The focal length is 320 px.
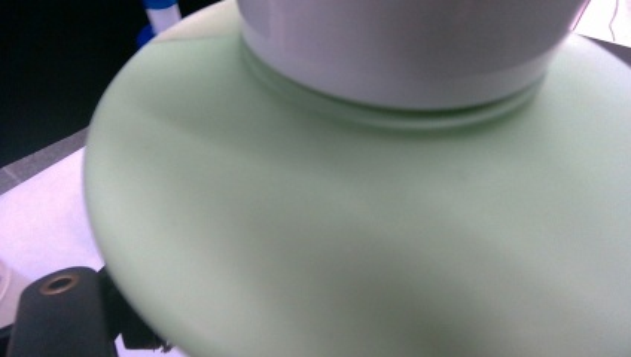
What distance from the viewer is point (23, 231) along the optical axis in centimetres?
34.8

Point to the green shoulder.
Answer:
(356,223)

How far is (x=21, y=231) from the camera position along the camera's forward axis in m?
0.348

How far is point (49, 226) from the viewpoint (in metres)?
0.352

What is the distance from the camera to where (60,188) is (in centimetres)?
38.6
